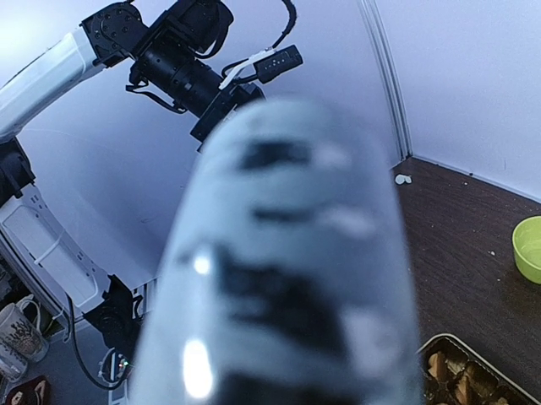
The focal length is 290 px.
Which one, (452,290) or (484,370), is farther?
(452,290)

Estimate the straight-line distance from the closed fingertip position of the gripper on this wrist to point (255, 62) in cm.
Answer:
28.2

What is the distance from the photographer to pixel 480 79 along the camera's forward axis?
16.70 inches

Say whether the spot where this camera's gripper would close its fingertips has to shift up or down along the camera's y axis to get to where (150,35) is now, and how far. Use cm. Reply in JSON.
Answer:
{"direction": "up", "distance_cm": 23.9}

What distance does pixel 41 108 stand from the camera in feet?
0.83

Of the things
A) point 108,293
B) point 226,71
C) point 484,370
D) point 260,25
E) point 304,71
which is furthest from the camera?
point 304,71

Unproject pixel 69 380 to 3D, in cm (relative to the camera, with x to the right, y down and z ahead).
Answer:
(-41.5, 36.7, 39.5)

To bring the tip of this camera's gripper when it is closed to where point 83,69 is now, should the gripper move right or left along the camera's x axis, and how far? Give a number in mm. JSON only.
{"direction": "left", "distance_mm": 218}

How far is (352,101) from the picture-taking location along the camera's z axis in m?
0.65

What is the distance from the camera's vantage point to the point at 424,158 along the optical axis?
69.6 centimetres

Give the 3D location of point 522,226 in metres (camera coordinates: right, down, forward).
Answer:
(0.362, 0.038, 0.307)

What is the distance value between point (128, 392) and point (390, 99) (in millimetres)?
857

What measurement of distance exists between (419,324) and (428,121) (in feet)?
1.66

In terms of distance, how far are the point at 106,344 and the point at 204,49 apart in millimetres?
448

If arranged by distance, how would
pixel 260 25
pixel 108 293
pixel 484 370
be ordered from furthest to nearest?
pixel 260 25 > pixel 108 293 > pixel 484 370

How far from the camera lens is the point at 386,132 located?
71.5cm

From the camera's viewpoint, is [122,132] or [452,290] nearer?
[452,290]

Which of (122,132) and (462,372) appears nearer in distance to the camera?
(462,372)

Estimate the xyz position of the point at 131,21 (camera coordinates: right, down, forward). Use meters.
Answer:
(-0.159, -0.198, 0.247)

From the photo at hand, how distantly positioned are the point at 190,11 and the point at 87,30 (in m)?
0.12

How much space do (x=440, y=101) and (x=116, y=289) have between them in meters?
0.74

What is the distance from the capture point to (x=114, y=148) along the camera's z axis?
50.4 cm

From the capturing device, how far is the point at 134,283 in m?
0.61

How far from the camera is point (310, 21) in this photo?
1.801 feet

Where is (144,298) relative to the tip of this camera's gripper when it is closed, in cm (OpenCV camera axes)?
(-29.3, 16.4, 47.8)

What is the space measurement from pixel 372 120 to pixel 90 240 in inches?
28.96

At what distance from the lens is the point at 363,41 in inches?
23.93
